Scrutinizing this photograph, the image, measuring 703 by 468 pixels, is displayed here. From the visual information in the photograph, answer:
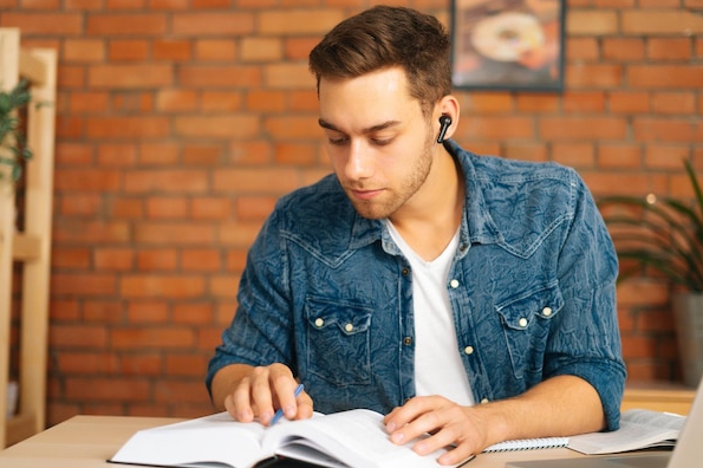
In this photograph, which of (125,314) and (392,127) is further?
(125,314)

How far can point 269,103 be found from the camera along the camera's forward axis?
288 cm

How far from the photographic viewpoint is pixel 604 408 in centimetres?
134

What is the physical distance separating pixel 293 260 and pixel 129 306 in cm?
140

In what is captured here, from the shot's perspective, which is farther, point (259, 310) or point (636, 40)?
point (636, 40)

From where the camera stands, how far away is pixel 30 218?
283cm

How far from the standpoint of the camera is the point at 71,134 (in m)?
2.93

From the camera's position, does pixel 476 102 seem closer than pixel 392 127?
No

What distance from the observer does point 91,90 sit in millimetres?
2931

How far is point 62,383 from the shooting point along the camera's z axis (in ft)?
9.54

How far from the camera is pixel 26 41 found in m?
2.95

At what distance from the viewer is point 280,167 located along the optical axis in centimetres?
286

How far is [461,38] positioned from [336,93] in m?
1.45

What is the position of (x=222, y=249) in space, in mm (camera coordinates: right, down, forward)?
(-449, 56, 2867)

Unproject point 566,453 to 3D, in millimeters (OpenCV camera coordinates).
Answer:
(298, 304, 1143)

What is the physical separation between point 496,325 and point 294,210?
1.59 ft

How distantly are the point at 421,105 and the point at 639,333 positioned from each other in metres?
1.56

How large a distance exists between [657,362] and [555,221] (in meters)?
1.38

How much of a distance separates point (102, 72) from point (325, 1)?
32.8 inches

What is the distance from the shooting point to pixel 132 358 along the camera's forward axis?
2887 millimetres

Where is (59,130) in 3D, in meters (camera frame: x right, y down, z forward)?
(-1.04, -0.37, 2.93)
